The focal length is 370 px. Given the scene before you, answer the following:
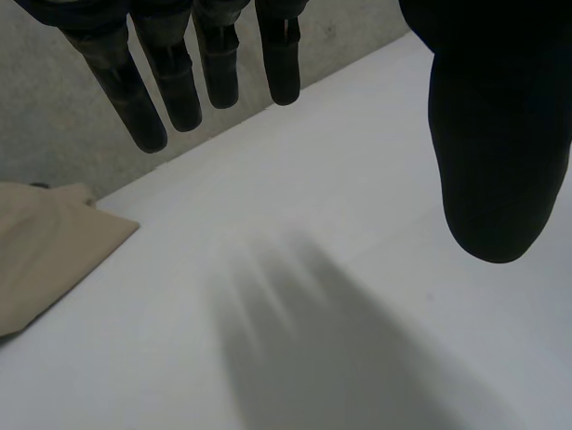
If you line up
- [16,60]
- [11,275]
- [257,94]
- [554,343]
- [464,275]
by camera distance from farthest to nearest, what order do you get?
1. [257,94]
2. [16,60]
3. [11,275]
4. [464,275]
5. [554,343]

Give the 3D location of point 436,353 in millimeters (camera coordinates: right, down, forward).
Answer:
(69, 64, 167)

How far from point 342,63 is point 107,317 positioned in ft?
2.170

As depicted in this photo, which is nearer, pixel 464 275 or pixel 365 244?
pixel 464 275

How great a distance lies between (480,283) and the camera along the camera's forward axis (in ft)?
0.618

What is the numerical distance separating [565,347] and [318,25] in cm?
71.2

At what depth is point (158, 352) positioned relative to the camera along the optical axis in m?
0.244

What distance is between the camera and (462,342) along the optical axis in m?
0.166

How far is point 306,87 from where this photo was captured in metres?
0.737

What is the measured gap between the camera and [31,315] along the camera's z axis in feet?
1.146

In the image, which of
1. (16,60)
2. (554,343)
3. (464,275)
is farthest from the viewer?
(16,60)

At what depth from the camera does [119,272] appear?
0.370 metres

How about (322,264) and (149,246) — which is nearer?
(322,264)

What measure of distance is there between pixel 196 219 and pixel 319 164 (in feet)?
0.481

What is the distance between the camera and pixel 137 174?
2.283ft

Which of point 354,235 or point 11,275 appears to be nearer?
point 354,235

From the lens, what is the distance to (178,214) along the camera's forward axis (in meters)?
0.435

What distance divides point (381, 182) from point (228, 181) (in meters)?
0.217

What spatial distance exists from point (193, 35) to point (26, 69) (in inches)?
10.78

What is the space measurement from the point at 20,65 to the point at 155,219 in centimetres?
37.6

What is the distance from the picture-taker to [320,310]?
0.218 meters

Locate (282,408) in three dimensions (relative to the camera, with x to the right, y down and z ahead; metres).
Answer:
(-0.002, 0.093, 0.175)

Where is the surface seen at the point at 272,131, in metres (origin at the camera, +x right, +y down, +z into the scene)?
(-0.022, -0.129, 0.567)
